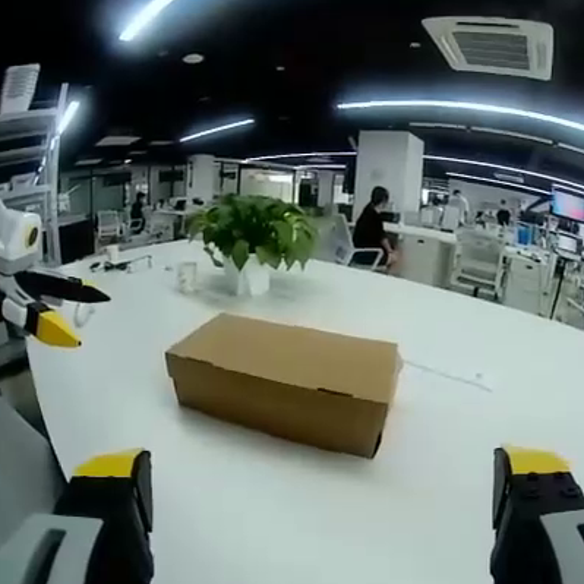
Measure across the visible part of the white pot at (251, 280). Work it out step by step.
Physical size ~ 12.7 cm
Edge pixels: (226, 275), (268, 275)
Apparent size = 268 - 226 = 42 px
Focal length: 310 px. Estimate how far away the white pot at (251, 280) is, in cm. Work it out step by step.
Depth = focal length * physical size / apparent size = 310 * 12.7 / 42 = 93.7 cm
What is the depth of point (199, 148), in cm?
552.4
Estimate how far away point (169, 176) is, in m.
5.704
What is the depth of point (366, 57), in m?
2.334
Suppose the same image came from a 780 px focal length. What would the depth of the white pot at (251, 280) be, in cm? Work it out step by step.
Depth = focal length * physical size / apparent size = 780 * 12.7 / 42 = 235.9 cm
